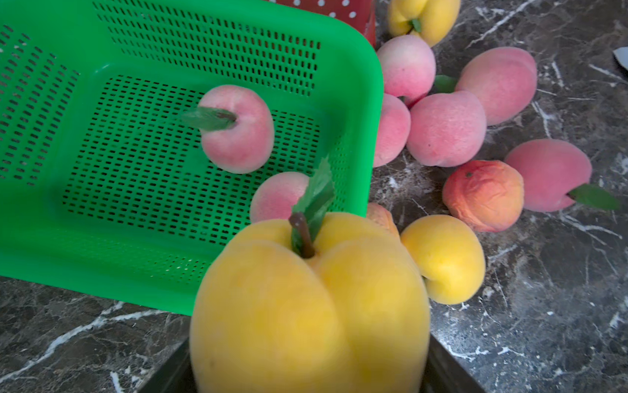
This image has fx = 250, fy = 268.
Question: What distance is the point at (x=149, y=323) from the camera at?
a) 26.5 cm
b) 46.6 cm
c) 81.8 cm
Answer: a) 26.5 cm

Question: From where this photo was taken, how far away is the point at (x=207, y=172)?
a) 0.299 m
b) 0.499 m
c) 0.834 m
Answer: a) 0.299 m

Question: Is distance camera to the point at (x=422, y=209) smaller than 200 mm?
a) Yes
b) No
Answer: b) No

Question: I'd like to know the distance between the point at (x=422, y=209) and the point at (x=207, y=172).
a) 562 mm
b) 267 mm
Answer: b) 267 mm

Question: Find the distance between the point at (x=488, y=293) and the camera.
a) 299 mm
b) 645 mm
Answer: a) 299 mm

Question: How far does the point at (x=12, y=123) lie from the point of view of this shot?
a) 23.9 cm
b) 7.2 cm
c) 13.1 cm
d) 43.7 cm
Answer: a) 23.9 cm

